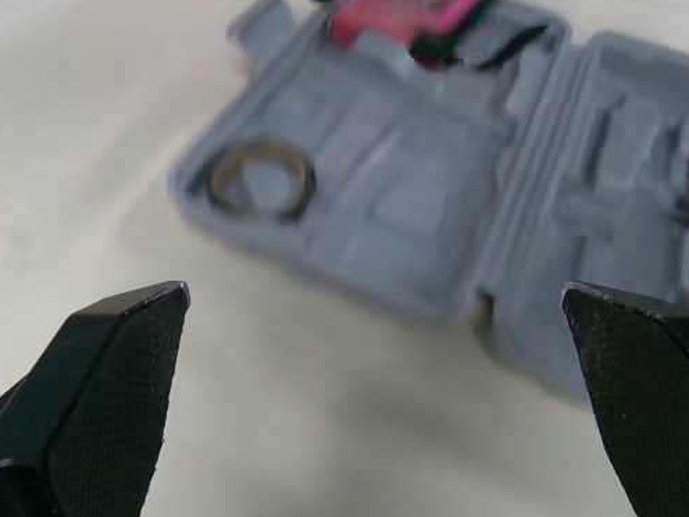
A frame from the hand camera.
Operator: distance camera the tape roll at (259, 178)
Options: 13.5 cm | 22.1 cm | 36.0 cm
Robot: 22.1 cm
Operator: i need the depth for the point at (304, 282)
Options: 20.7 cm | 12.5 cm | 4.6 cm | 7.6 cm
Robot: 20.7 cm
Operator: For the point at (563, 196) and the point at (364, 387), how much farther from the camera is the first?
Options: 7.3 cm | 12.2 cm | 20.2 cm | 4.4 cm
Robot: 4.4 cm
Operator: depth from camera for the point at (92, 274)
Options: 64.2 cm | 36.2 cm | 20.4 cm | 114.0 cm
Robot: 20.4 cm
